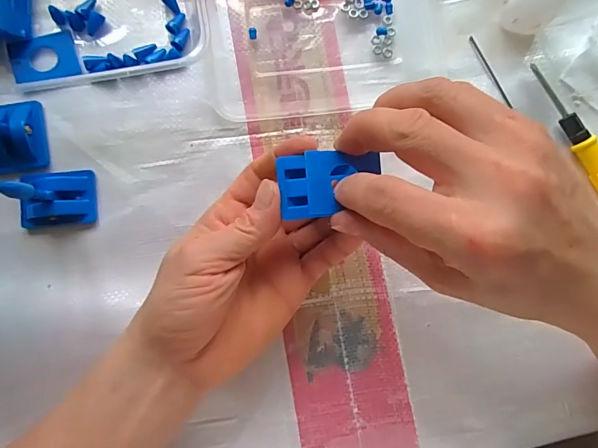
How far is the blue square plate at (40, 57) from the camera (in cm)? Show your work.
Edge pixels: (10, 67), (76, 50)
Physical size ≈ 4.6 cm
Apparent size = √((76 - 10)² + (67 - 50)²) = 68 px
Focal length ≈ 420 px
Distance from the camera = focal length · physical size / apparent size = 420 · 4.6 / 68 = 28.4 cm
